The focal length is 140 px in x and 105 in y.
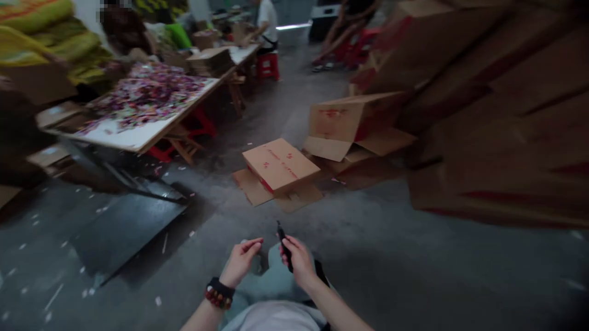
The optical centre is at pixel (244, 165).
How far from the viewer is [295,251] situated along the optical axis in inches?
13.34

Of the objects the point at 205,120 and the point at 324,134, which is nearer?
the point at 324,134

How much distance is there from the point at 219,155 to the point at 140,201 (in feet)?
2.989

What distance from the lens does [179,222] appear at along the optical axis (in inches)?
49.69

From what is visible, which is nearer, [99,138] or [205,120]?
[99,138]

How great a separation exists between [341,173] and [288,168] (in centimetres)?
48.7

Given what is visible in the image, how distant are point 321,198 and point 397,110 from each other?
3.174ft

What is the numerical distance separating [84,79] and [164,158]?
3.728ft

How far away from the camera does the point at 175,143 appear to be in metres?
1.253

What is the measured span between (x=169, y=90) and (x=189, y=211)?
1.333 m

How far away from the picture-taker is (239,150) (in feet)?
5.049

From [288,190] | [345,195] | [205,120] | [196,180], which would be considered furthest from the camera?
[205,120]

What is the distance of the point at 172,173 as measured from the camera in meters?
1.566

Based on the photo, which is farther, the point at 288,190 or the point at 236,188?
the point at 236,188

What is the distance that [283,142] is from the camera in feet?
3.709

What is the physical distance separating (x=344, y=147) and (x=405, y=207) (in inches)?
32.14

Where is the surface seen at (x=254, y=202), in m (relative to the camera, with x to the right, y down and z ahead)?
(0.081, 0.423, 1.224)

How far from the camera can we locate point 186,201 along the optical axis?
1.164 meters

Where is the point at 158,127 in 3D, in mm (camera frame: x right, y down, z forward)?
(-588, -345, 975)

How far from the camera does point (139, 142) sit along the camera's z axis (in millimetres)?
928

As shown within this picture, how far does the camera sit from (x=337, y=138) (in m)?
0.996

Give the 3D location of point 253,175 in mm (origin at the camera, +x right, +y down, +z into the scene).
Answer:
(79, 127, 1378)

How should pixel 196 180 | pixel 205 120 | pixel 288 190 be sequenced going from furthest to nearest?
pixel 205 120 → pixel 196 180 → pixel 288 190
